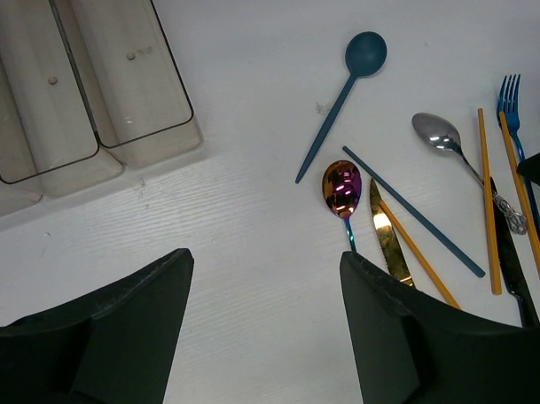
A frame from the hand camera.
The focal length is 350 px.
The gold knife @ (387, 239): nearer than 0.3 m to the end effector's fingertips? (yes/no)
yes
